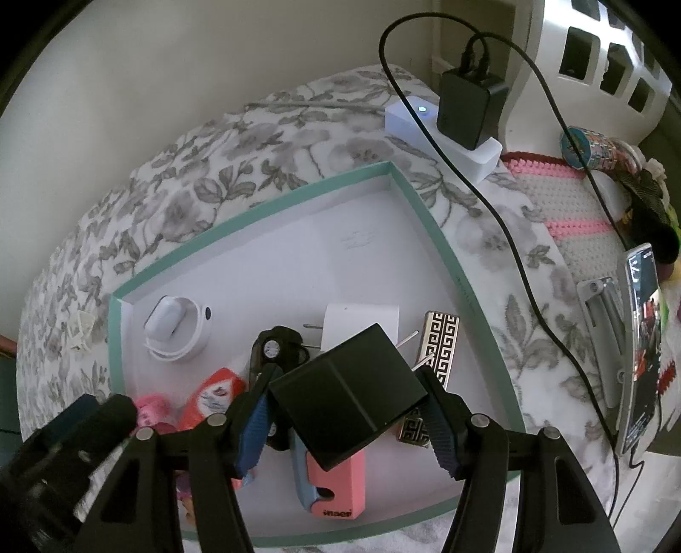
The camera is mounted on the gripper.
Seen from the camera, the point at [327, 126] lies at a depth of 0.25 m.
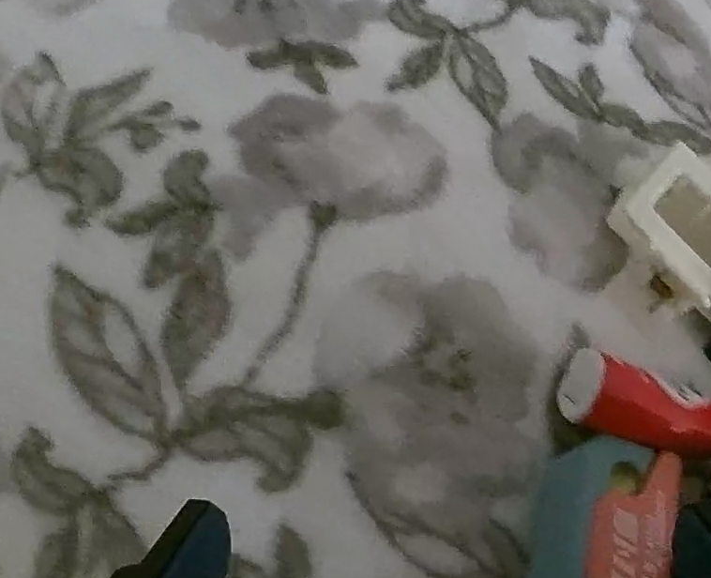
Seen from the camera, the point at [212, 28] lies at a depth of 0.19 m.
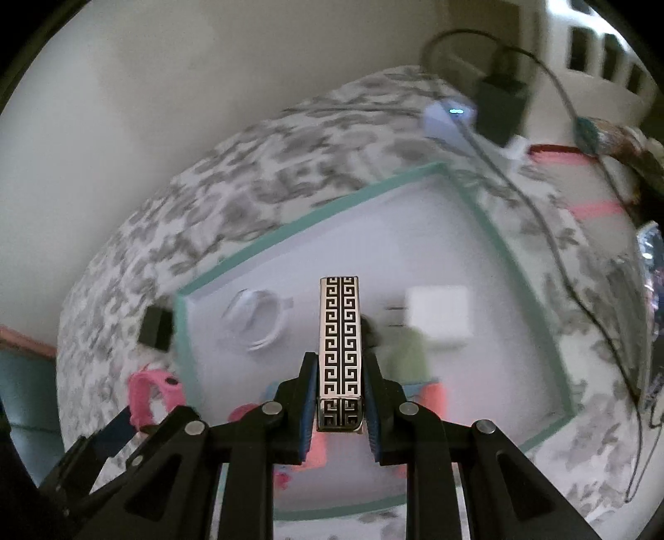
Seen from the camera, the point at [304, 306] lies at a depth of 0.22 m.
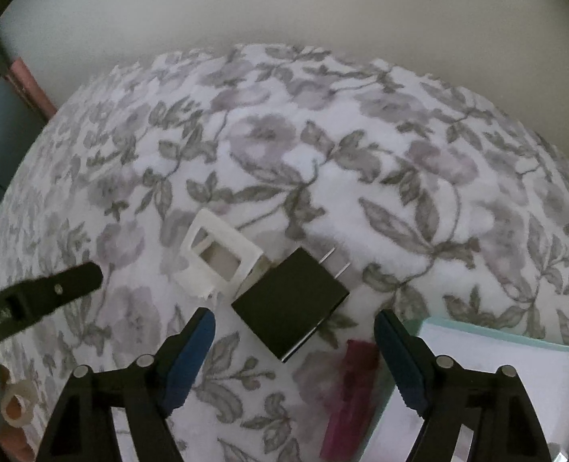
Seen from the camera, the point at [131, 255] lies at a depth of 0.18 m.
